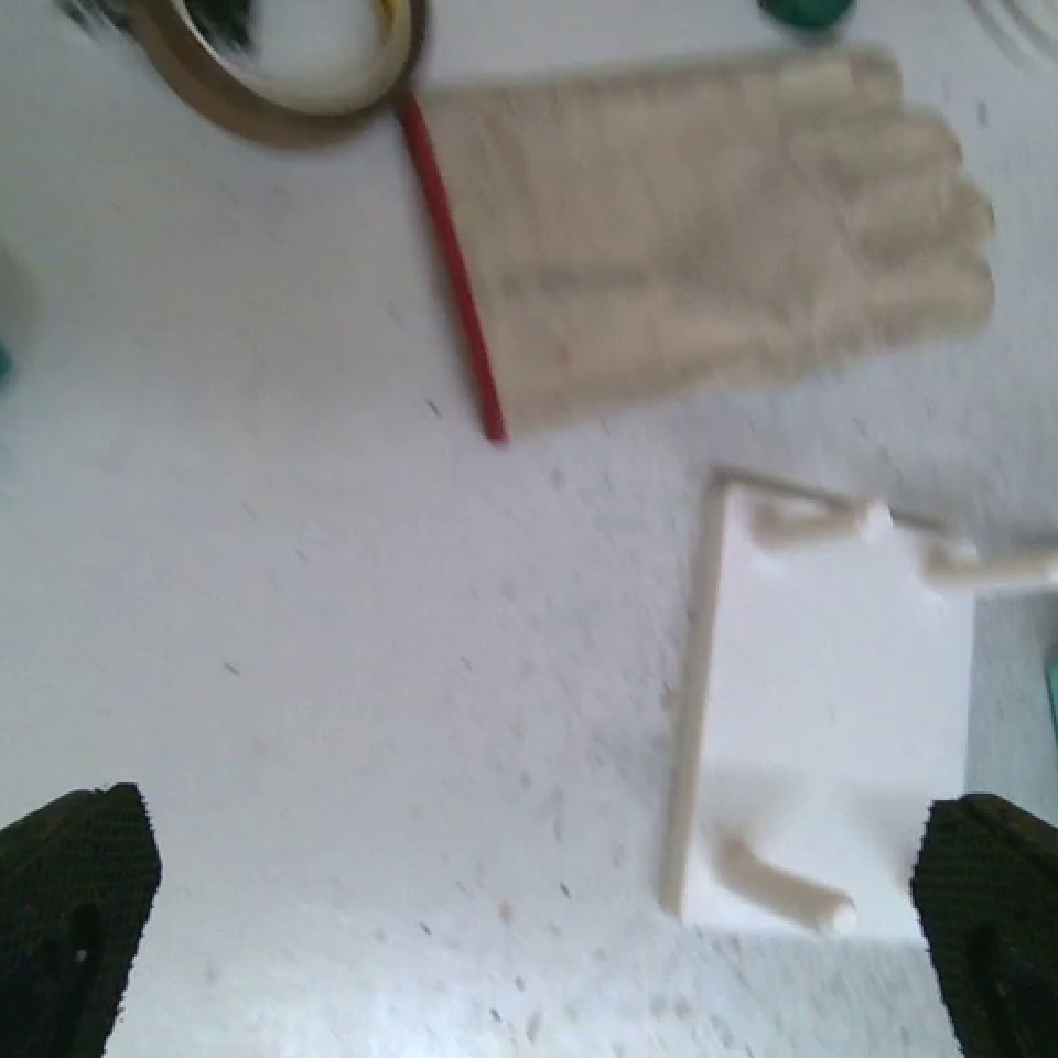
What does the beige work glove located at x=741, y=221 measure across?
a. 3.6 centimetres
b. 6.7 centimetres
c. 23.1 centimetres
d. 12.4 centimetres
d
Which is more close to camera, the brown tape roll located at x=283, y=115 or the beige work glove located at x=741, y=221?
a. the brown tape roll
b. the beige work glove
a
